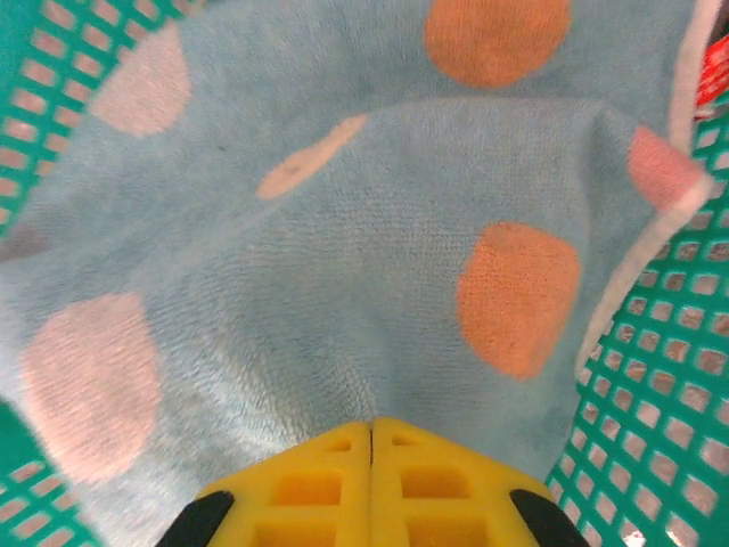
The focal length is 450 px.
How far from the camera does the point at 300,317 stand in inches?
4.29

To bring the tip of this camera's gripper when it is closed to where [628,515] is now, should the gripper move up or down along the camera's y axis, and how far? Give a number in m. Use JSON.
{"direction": "down", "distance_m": 0.033}

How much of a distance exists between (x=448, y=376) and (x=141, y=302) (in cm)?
8.1

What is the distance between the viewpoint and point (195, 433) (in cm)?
10.5

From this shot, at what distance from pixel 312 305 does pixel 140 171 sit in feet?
0.31

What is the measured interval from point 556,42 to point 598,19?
1.4 cm

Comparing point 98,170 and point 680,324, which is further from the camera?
point 98,170

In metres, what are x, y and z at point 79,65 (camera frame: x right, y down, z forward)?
(-0.106, -0.077, 0.162)

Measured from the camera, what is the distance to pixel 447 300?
0.12 metres

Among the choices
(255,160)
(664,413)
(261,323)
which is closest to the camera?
(261,323)

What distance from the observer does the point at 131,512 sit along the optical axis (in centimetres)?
10.7

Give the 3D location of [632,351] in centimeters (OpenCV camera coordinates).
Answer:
(9.0, 2.6, 14.9)

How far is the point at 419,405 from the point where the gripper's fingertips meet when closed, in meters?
0.03

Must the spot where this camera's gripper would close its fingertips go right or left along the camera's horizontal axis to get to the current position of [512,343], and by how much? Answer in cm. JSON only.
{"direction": "right", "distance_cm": 4.1}

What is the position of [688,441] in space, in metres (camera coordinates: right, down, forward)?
(0.084, 0.044, 0.115)

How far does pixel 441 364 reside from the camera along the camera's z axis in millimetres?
121

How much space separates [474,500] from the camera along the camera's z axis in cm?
6.1

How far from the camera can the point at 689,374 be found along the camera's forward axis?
12.2 centimetres

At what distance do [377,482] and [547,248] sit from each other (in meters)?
0.09

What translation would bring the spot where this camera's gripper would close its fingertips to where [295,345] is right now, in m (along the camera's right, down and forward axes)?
(-0.018, -0.018, 0.013)

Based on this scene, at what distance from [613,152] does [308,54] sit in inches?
4.04

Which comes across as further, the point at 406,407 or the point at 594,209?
the point at 594,209

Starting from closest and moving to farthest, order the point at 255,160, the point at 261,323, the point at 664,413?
1. the point at 261,323
2. the point at 664,413
3. the point at 255,160

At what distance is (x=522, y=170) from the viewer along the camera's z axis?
0.423 feet

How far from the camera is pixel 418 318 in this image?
120mm

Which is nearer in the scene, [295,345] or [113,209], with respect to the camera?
[295,345]
